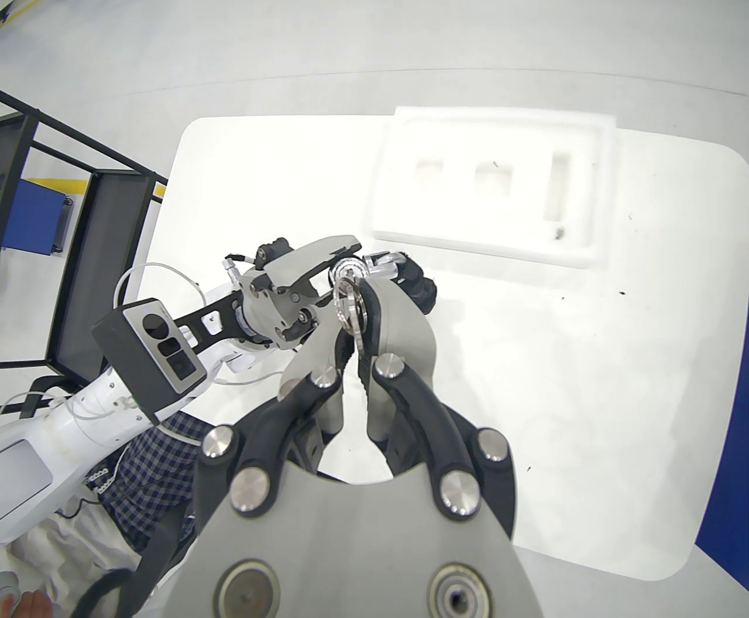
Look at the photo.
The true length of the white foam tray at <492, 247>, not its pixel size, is 12 inches.
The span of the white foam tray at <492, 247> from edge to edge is 8 inches.
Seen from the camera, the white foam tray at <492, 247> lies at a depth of 15 inches.
